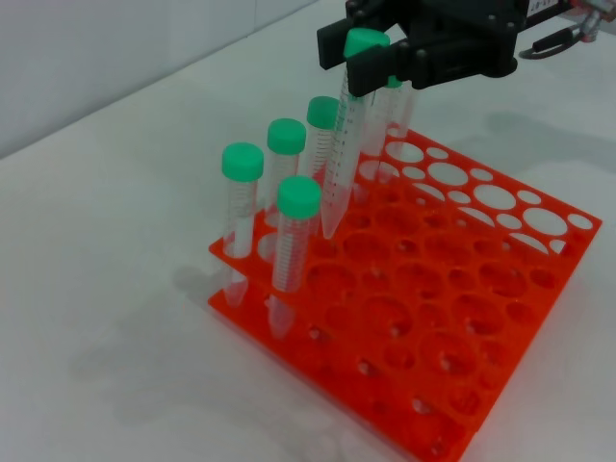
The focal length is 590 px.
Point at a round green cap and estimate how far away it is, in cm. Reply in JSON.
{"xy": [298, 192], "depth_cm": 26.7}
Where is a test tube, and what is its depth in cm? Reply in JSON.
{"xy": [243, 158], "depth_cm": 27.7}
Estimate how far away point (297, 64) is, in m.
0.618
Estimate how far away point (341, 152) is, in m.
0.312
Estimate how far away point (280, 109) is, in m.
0.547
